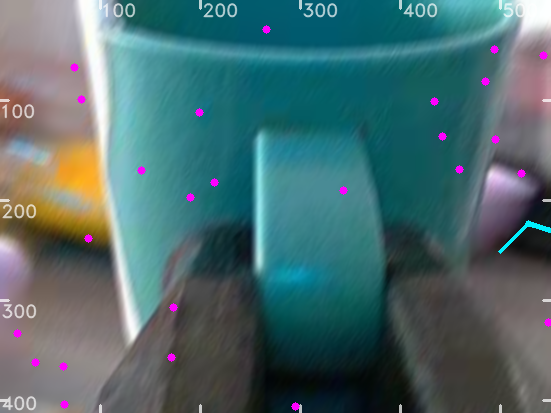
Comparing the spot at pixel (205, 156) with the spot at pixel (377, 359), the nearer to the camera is the spot at pixel (377, 359).
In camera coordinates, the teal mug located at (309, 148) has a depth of 3.4 in.
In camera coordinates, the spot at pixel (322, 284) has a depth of 2.8 in.
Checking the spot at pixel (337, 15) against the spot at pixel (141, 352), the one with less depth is the spot at pixel (141, 352).
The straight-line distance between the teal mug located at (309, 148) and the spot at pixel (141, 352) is 1.5 in.
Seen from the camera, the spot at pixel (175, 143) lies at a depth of 3.9 in.
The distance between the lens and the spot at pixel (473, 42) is 3.8 in.
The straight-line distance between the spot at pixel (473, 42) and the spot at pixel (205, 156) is 1.7 in.
